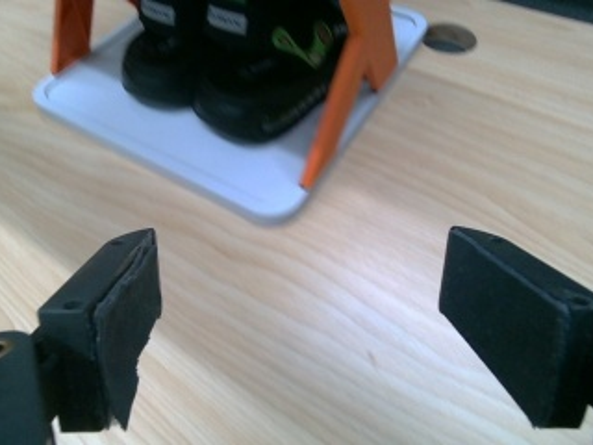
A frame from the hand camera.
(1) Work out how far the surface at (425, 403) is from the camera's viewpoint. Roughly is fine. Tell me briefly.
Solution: Roughly 197 millimetres from the viewpoint.
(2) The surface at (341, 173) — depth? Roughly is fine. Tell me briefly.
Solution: About 273 millimetres.
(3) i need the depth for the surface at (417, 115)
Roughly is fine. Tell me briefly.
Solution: Estimated at 304 millimetres.
